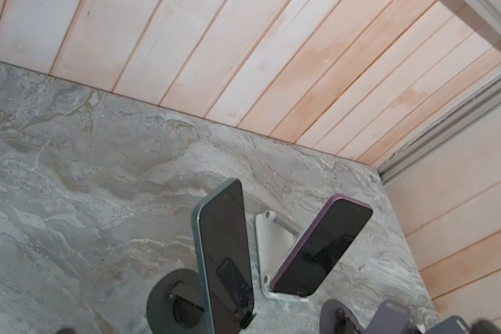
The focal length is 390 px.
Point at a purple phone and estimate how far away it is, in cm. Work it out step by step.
Position in the image: (317, 250)
Edge pixels: (285, 293), (356, 199)
Apparent size = √((356 − 285)² + (293 − 199)²) = 118 px
Actual size ≈ 14.7 cm
Depth = focal length × actual size ÷ apparent size = 390 × 14.7 ÷ 118 = 48.6 cm
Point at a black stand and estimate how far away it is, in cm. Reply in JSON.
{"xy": [175, 304], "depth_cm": 41.2}
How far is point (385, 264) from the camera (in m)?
0.70
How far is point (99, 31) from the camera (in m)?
0.47
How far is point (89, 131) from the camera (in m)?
0.47
